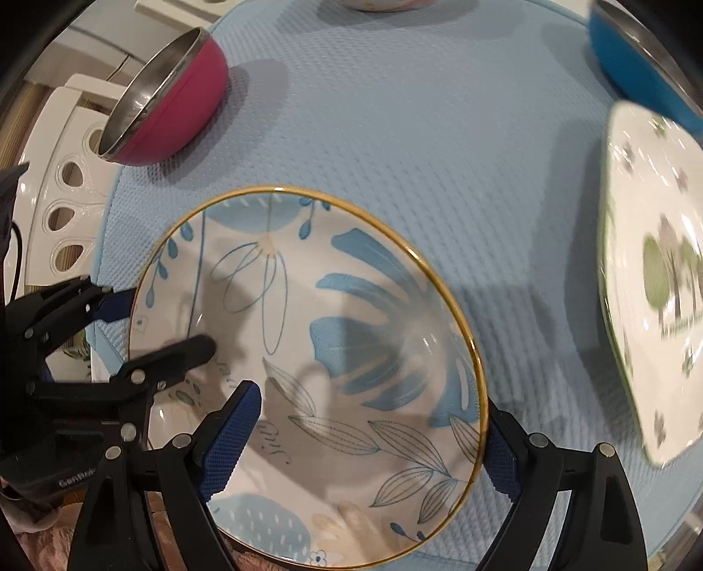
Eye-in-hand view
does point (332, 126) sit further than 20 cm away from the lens No
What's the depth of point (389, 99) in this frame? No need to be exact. 9 cm
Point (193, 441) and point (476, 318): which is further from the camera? Point (476, 318)
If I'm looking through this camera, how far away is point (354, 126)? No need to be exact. 10 cm
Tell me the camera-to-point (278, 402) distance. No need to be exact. 12 cm
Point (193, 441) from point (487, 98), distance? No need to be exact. 17 cm
